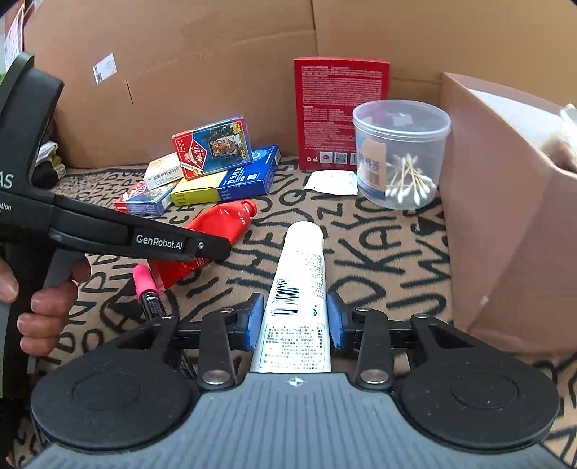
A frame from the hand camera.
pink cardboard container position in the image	column 505, row 202
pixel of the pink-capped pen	column 146, row 289
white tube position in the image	column 301, row 267
